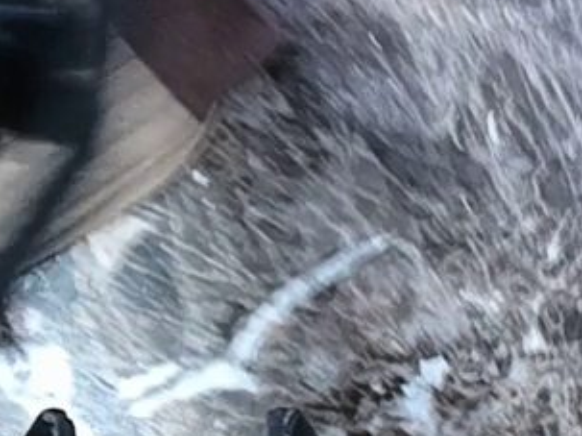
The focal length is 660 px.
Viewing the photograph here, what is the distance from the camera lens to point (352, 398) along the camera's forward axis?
0.469 feet

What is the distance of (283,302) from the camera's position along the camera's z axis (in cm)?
14.6

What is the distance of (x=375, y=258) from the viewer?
0.147 metres

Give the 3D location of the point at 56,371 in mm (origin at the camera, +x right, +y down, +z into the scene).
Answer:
(-54, 36, 143)

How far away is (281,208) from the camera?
149mm

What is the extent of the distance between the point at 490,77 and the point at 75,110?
11.8cm

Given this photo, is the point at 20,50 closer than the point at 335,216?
Yes

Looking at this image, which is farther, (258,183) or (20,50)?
(258,183)

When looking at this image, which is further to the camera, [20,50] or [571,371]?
[571,371]

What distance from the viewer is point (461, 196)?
5.89 inches

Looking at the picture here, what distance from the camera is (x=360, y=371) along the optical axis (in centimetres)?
14.4

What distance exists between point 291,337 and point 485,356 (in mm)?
45

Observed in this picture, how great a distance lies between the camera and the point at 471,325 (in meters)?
0.146

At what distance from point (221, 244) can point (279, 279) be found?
1.5 cm

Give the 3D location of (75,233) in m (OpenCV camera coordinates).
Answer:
(-0.050, 0.004, 0.148)

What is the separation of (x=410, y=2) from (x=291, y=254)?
0.225ft

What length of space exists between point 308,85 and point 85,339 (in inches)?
3.09

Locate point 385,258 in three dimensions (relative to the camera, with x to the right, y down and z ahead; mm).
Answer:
(21, 9, 147)

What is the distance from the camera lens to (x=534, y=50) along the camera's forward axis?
15.5 cm

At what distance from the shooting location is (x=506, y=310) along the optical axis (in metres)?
0.146

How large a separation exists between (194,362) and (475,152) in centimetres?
8.0
